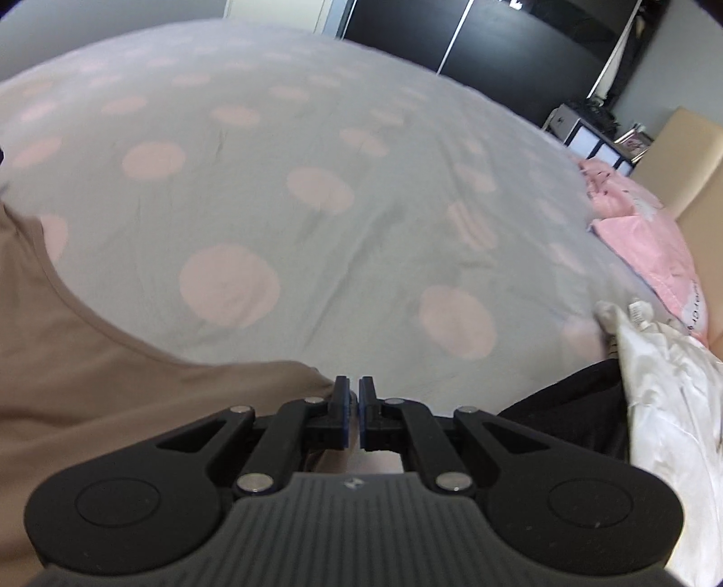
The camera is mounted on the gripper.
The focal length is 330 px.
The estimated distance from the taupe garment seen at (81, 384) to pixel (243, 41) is 97.5 cm.
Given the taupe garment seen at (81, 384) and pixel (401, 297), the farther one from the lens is pixel (401, 297).
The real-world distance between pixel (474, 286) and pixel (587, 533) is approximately 27.5 cm.
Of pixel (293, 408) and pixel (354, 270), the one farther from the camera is pixel (354, 270).
